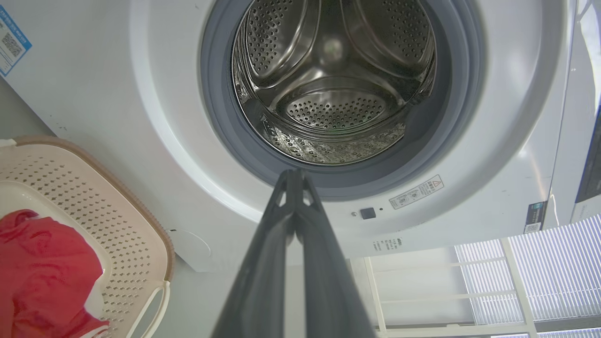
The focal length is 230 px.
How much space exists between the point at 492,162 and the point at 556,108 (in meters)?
0.088

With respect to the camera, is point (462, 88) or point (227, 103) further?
point (227, 103)

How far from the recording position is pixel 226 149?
1.215 feet

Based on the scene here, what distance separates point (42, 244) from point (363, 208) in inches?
18.47

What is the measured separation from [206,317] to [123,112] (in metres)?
0.543

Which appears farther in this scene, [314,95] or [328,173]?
[314,95]

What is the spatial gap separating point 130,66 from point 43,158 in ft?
0.606

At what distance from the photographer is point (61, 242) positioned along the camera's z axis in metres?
0.317

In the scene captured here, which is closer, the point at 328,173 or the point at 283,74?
the point at 328,173

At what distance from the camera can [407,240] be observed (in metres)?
0.392

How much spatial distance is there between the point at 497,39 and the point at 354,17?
1.272ft

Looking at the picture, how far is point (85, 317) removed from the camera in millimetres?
313

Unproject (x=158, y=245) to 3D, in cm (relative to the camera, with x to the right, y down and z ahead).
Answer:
(-24.6, 14.6, 40.4)

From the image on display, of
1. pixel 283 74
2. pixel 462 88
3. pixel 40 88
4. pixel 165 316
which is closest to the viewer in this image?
pixel 462 88

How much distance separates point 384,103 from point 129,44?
1.994 feet

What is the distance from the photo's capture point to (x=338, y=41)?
23.03 inches

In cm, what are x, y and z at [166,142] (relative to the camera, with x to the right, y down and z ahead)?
(-20.4, -3.2, 35.5)

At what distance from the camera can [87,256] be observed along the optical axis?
34.1 centimetres

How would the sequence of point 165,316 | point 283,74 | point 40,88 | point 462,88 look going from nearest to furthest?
point 462,88
point 40,88
point 165,316
point 283,74

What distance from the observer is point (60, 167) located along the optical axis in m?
0.328

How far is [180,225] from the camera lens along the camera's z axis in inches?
18.48

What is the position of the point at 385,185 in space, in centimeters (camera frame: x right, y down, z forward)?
(13.3, 3.5, 35.5)

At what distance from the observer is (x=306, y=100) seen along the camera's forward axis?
695mm
